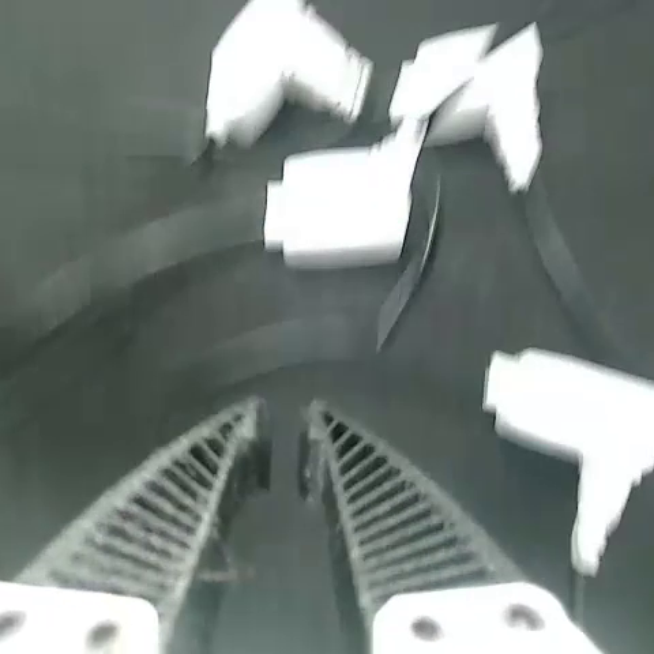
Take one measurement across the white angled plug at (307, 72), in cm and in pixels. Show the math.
Actual size: about 7.0 cm
Edges: (210, 72), (369, 72)
Apparent size = 369 - 210 = 159 px
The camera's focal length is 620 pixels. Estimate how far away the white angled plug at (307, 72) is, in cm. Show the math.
Distance = focal length * actual size / apparent size = 620 * 7.0 / 159 = 27.3 cm
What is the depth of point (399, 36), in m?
0.284
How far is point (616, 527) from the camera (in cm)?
21.9
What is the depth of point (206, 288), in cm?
24.8
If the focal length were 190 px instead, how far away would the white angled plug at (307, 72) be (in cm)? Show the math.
Distance = focal length * actual size / apparent size = 190 * 7.0 / 159 = 8.4 cm
